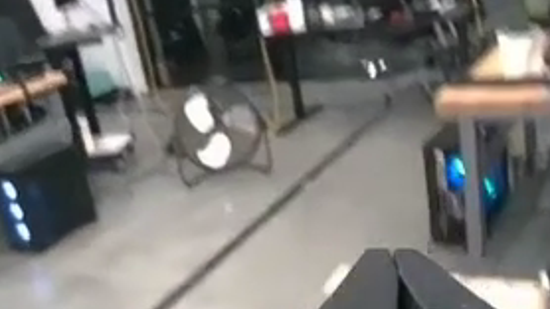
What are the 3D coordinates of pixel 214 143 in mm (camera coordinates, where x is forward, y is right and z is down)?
(4207, -379, -68)

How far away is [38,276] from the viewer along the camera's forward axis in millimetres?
3289

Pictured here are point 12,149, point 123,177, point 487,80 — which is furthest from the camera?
point 123,177

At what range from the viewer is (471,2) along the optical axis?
4442 millimetres

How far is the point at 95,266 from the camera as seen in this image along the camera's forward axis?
3.298 m

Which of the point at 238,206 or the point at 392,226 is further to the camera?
the point at 238,206

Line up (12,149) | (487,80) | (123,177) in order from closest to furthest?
(487,80)
(12,149)
(123,177)

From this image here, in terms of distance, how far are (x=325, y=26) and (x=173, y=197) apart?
1.637 m

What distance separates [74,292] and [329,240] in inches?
47.85

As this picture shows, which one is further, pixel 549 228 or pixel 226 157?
pixel 226 157

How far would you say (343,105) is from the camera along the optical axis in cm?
542.2

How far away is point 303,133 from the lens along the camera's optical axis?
4.895 meters

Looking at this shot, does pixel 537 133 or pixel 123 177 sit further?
pixel 123 177

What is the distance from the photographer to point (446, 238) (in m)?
2.764

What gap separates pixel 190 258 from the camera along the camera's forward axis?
318.3 cm

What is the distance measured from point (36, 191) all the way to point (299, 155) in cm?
171.1

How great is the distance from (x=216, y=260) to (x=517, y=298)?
7.618 ft

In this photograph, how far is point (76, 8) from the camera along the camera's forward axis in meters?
4.746

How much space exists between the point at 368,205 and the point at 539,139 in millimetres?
944

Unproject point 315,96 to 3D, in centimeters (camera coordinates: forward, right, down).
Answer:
(543.7, 35.4, -49.2)

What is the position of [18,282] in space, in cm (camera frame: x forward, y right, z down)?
(327.9, -126.0, 63.4)

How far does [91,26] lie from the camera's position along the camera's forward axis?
4.736 m

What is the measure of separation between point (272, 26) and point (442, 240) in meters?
2.403
